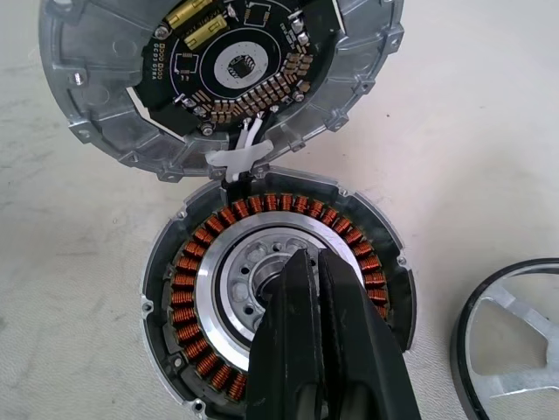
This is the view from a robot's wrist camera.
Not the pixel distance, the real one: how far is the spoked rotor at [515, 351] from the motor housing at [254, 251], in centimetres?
11.1 cm.

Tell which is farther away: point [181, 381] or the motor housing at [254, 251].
The motor housing at [254, 251].

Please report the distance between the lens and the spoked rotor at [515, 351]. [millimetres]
135 mm.

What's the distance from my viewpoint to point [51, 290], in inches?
5.2 in.

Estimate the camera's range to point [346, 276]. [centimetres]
7.8 cm.

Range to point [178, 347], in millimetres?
108 mm.

